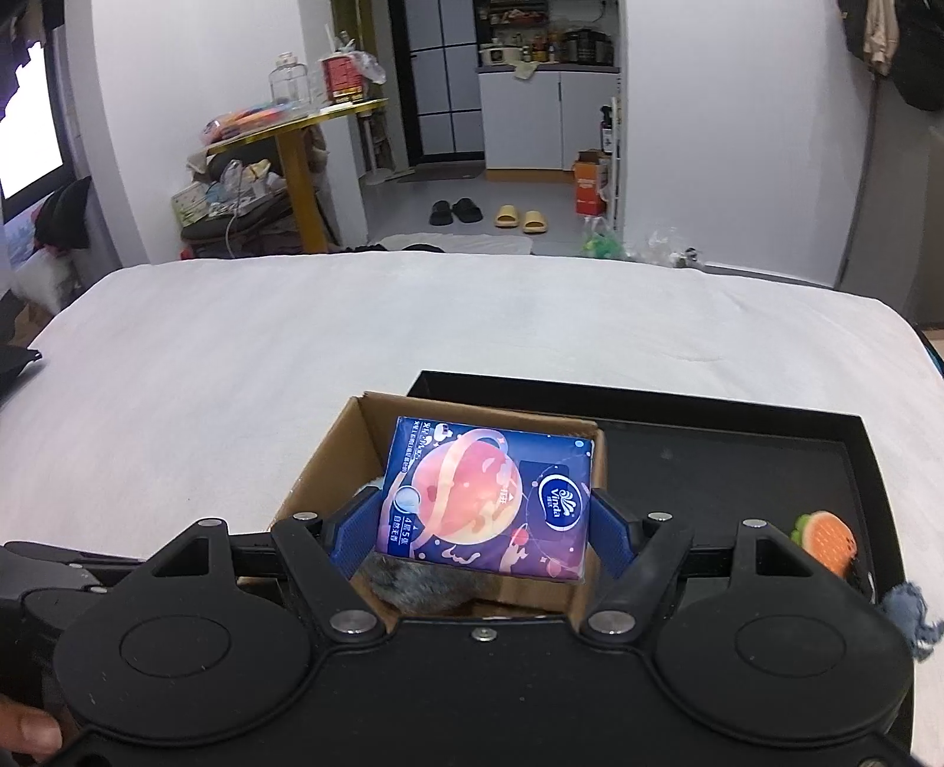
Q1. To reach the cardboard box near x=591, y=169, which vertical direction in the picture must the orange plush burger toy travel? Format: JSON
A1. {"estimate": "up"}

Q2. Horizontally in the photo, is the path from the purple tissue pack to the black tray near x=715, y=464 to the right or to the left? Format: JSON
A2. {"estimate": "right"}

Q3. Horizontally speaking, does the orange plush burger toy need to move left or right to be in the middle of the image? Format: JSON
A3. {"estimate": "left"}

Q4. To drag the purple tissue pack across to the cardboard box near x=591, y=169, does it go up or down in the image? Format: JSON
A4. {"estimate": "up"}

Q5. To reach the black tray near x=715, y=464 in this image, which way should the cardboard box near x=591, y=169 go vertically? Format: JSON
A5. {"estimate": "down"}

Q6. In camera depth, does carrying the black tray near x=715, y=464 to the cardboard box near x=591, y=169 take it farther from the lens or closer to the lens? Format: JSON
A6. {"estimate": "farther"}

